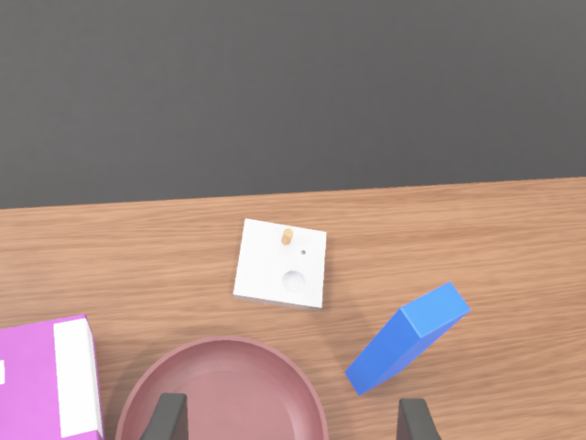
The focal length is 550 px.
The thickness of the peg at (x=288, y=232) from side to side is 0.8 cm.
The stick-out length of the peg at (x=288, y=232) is 1.3 cm.
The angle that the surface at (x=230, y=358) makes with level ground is 46 degrees.
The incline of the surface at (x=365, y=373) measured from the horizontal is 90 degrees.
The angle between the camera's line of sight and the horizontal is 56 degrees.
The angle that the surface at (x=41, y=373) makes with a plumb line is 90 degrees.
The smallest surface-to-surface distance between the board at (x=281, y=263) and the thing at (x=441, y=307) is 4.8 cm.
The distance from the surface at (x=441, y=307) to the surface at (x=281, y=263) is 15.4 cm.
